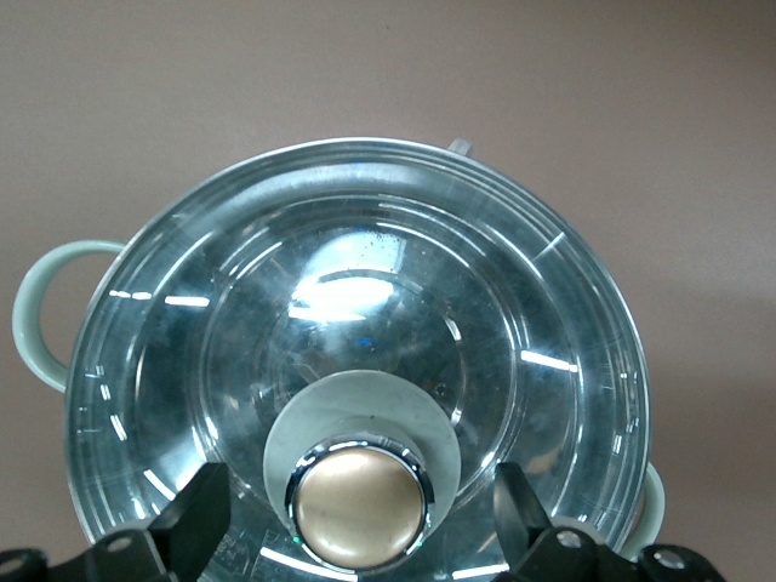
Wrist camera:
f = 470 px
Side to side, the width of the tan knob is about 3.8cm.
The camera sees the tan knob at a depth of 13.8cm.
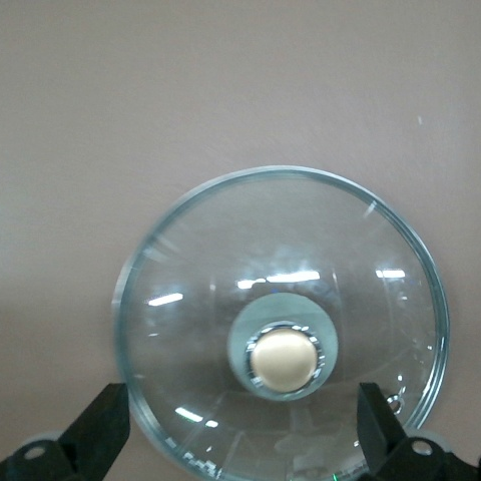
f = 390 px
Side to side, the width of the knob is about 3.7cm.
The camera sees the knob at a depth of 22.2cm.
